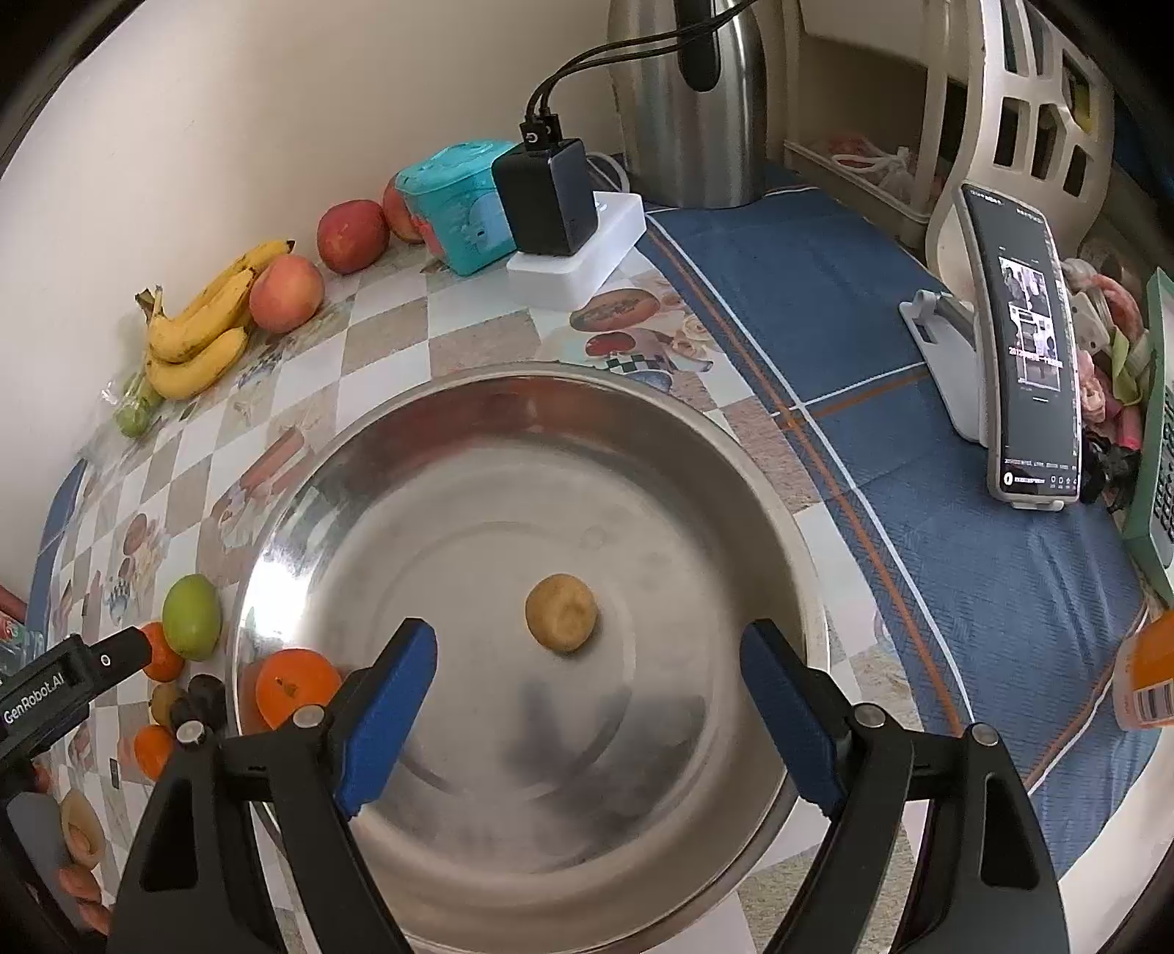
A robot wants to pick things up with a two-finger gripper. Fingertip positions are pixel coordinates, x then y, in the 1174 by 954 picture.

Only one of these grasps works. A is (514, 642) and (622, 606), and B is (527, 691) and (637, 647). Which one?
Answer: A

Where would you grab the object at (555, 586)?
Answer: [[516, 660], [615, 576]]

